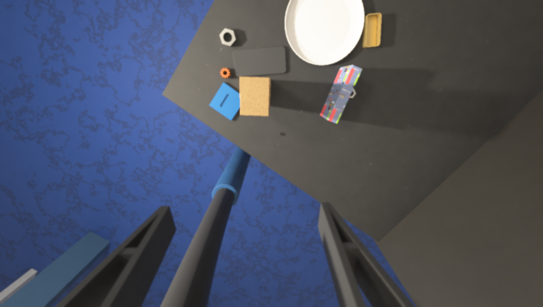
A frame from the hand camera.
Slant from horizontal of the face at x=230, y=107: 0 deg
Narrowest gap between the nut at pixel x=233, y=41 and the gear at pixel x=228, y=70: 5.7 centimeters
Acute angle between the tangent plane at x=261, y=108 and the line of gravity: 90 deg
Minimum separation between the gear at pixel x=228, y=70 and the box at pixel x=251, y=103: 6.2 centimeters
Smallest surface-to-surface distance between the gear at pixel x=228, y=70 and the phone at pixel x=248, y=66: 1.1 centimeters
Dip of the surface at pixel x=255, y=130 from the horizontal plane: 0 deg
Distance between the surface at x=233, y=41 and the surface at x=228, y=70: 7.7 centimeters
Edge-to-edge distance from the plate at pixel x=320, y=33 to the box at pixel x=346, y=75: 2.0 centimeters
